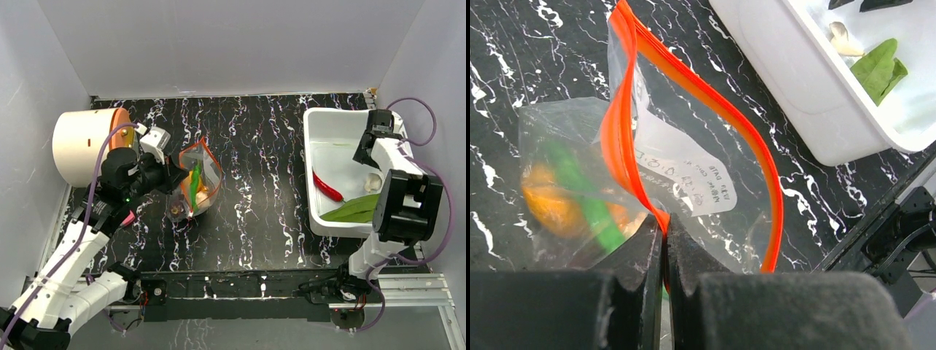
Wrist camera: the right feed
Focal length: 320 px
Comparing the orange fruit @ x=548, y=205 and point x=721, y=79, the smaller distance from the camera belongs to the orange fruit @ x=548, y=205.
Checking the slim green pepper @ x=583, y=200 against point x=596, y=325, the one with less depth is point x=596, y=325.
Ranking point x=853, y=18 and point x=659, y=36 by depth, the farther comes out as point x=853, y=18.
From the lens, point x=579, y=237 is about 329 millimeters away.
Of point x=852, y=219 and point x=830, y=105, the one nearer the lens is point x=830, y=105.
